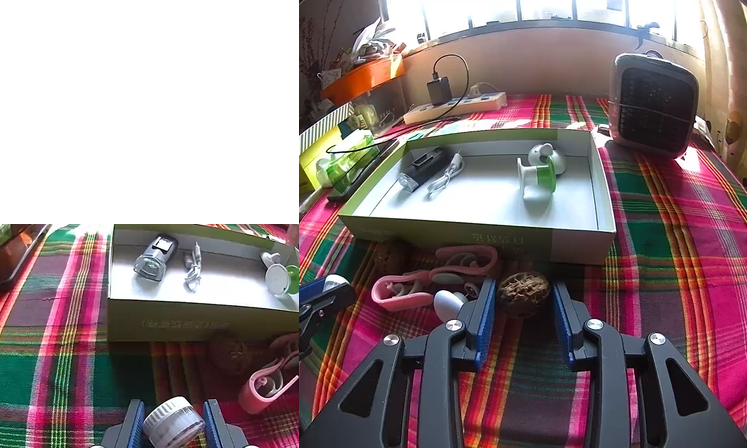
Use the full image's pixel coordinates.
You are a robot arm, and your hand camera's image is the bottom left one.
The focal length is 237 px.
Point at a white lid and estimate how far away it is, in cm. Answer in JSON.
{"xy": [172, 427], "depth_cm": 10.0}
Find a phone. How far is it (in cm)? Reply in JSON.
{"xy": [1, 259], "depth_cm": 18.3}
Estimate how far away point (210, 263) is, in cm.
24.8
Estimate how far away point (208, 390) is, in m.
0.146
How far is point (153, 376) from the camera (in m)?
0.145
